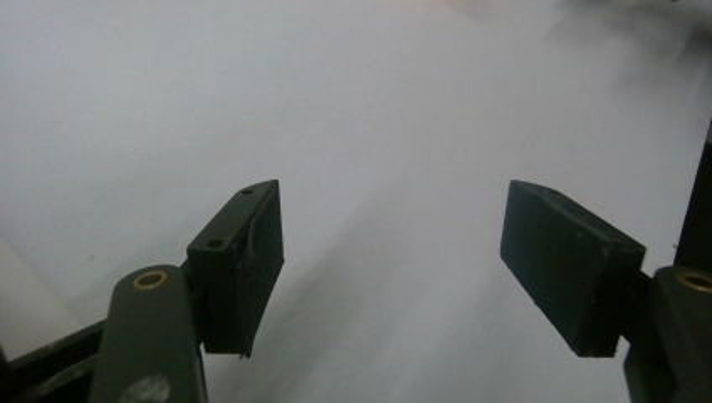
Q1. Would you say pixel (182, 66) sits under 10 cm away from the camera?
A1. no

Q2. Work out how far pixel (31, 256) is from pixel (96, 54). [centimeters] Round it. Answer in a sentence.
A2. Taking depth into account, pixel (31, 256) and pixel (96, 54) are 10 cm apart.

Q3. Can you estimate how far pixel (551, 289) is from pixel (296, 88)? [centimeters] Round it. Answer in a sentence.
A3. Measured in 3D, the distance from pixel (296, 88) to pixel (551, 289) is 15 cm.

Q4. I'm checking: pixel (96, 54) further than 8 cm from the camera?
A4. yes

Q5. depth from camera for pixel (551, 289)
[centimeters] Round it. Answer in a sentence.
A5. The camera is separated from pixel (551, 289) by 8 cm.

Q6. How far away from the viewer does pixel (445, 138) sit? [centimeters] Round it. Answer in a sentence.
A6. Pixel (445, 138) has a depth from the camera of 19 cm.

Q7. Distance of pixel (296, 88) from the lens? [centimeters] Round it. Answer in a sentence.
A7. Measured from the camera, pixel (296, 88) is 19 cm away.

Q8. I need to know which is nearer the camera, pixel (135, 69) or pixel (31, 256). Answer in a sentence.
A8. When pixel (135, 69) and pixel (31, 256) are compared by distance to the camera, the closer is pixel (31, 256).

